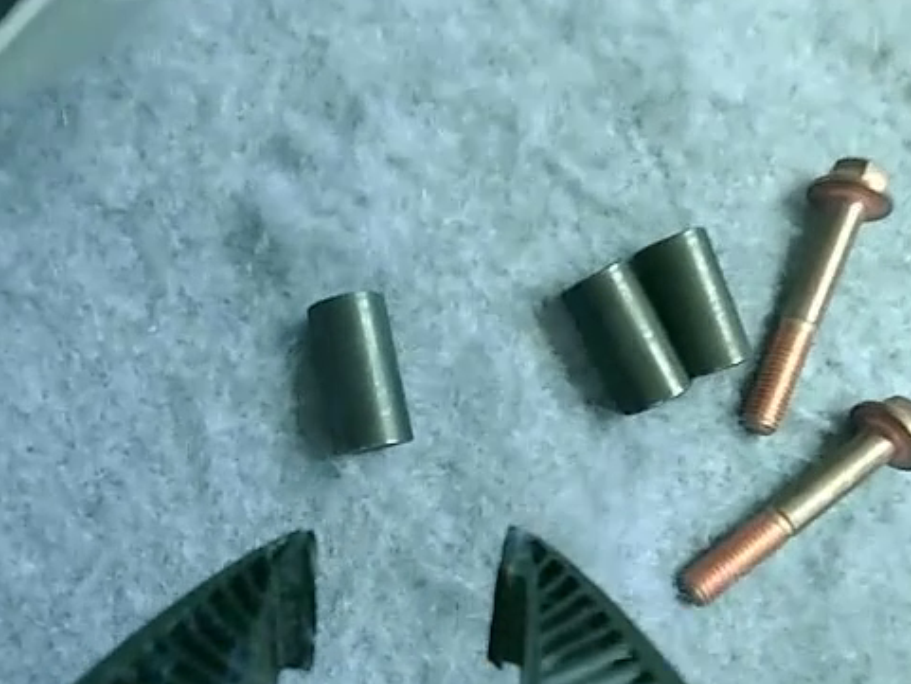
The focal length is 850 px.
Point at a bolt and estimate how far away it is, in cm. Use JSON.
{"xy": [849, 198], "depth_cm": 21.9}
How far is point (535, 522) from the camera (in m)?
0.202
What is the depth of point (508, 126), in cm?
21.5
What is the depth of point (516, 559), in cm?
12.1
